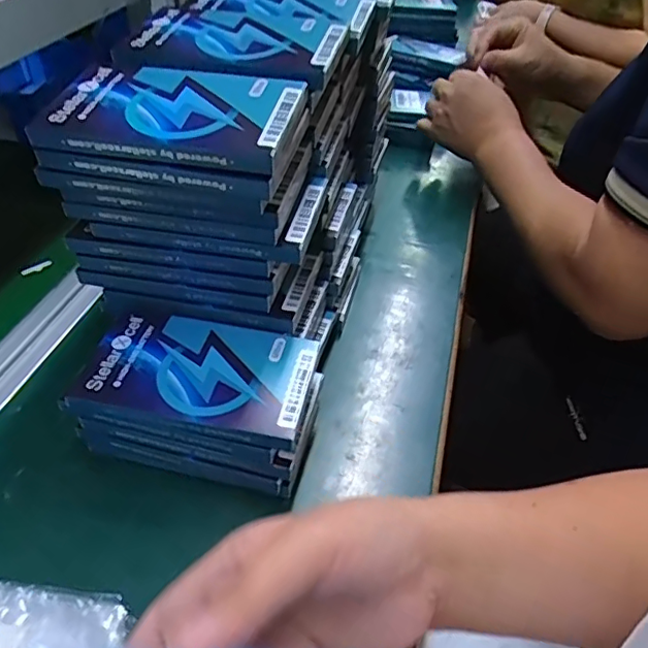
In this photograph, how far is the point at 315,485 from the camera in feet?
1.191

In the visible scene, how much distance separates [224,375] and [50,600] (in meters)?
0.147

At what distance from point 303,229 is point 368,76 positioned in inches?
8.12

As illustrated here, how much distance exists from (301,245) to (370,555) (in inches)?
7.10

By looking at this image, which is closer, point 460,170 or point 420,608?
point 420,608

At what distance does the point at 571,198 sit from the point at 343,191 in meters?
0.219

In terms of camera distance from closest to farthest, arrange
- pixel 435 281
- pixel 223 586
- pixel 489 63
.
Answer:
pixel 223 586
pixel 435 281
pixel 489 63

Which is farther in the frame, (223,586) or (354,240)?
(354,240)

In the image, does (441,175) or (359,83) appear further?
(441,175)

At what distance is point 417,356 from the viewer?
0.456 metres

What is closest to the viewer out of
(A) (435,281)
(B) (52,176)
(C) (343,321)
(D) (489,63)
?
(B) (52,176)

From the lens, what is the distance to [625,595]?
271mm

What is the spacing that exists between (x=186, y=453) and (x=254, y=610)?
0.517 feet

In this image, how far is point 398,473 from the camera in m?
0.374

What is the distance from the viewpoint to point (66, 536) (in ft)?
1.100

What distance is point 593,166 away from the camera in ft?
1.544

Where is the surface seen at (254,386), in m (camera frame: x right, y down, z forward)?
(-0.041, 0.037, 0.338)

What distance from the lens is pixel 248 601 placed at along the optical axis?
0.200m

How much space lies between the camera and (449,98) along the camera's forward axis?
23.53 inches

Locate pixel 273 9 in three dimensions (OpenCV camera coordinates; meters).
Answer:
(-0.036, -0.223, 0.409)

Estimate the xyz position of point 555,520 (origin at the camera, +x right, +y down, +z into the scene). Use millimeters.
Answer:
(111, 94, 276)

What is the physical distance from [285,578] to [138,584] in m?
0.149

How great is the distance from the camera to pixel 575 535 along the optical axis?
272mm
